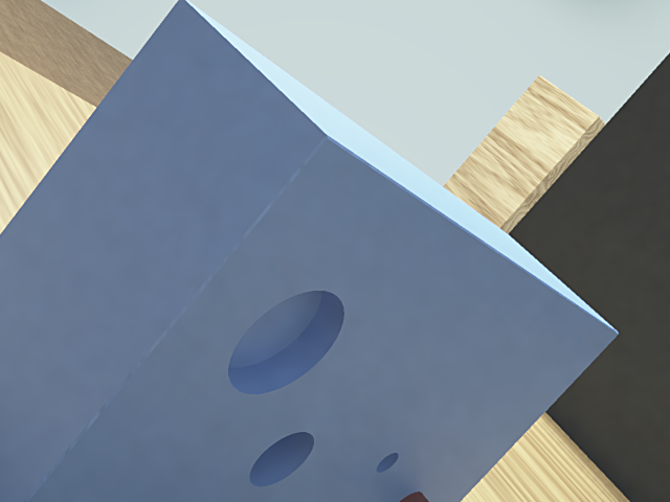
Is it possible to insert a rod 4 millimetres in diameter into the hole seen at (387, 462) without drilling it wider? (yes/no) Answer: Yes.
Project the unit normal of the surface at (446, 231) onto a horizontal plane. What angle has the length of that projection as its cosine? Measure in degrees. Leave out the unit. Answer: 0
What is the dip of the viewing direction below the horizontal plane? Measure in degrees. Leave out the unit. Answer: 10
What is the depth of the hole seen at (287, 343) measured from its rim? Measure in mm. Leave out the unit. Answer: 9
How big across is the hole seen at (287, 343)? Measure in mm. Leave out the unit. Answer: 31
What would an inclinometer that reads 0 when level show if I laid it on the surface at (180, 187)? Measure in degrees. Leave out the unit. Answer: 90
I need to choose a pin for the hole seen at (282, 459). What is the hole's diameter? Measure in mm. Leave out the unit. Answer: 20
